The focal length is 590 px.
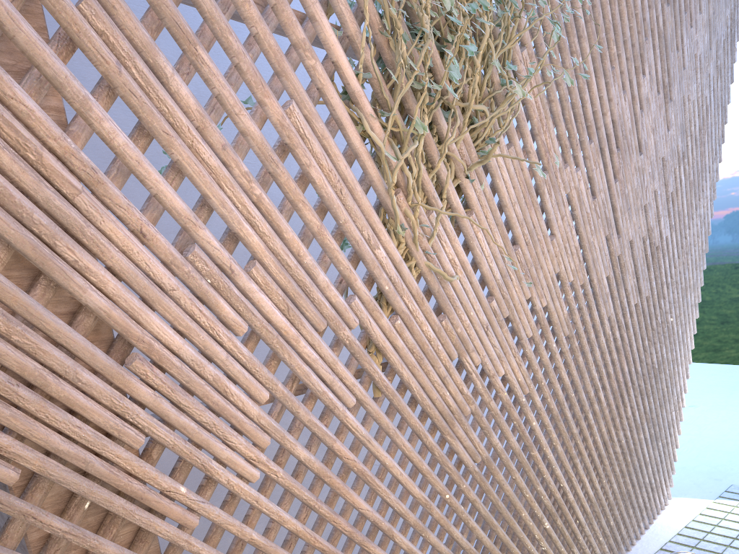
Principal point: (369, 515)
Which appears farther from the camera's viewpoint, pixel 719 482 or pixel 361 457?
pixel 719 482

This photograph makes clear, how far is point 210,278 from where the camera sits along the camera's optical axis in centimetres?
114

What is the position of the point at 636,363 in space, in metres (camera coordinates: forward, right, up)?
(3.45, 1.55, 0.89)

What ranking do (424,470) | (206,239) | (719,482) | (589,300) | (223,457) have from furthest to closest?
1. (719,482)
2. (589,300)
3. (424,470)
4. (223,457)
5. (206,239)

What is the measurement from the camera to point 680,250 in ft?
12.1

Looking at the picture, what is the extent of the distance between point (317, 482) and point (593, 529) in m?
2.38

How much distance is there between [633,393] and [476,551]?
1981mm

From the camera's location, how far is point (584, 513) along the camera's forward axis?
3.43m

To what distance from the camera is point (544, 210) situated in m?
2.20

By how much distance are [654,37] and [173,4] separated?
2668mm

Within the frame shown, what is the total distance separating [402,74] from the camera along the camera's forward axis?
4.70 ft

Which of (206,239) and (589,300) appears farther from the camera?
(589,300)

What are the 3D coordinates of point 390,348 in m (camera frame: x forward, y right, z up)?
(1.61, 0.06, 0.45)

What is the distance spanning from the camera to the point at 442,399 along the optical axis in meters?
1.87

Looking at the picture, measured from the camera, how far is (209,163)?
1.09 metres

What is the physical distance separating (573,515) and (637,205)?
158cm

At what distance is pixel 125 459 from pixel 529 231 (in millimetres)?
1710

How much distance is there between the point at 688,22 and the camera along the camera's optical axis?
9.74ft

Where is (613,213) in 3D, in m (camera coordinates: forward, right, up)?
(2.74, 1.13, 1.40)

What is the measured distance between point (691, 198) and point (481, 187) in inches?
106

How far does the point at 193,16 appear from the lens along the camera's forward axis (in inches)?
94.5

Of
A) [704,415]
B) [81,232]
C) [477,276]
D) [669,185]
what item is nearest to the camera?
[81,232]

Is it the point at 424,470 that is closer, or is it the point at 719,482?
the point at 424,470
